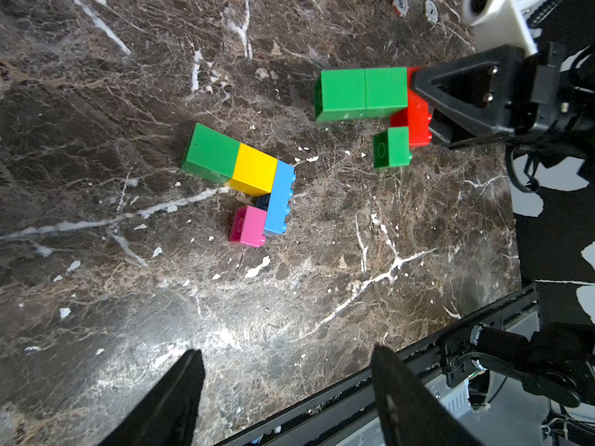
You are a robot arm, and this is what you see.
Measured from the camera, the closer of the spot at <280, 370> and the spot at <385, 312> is the spot at <280, 370>.
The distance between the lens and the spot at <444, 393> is 40.0 centimeters.
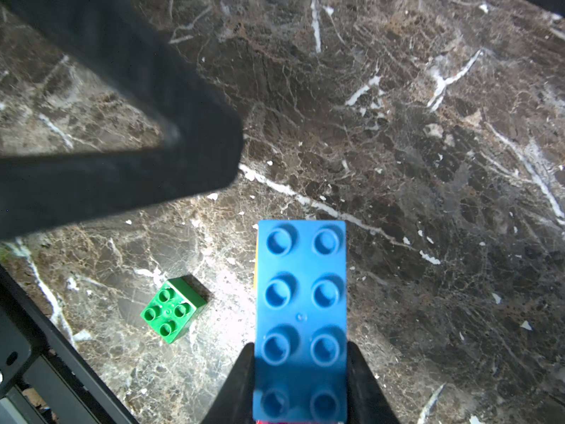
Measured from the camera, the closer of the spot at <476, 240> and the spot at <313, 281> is the spot at <313, 281>.
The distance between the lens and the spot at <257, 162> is 21.3 centimeters.
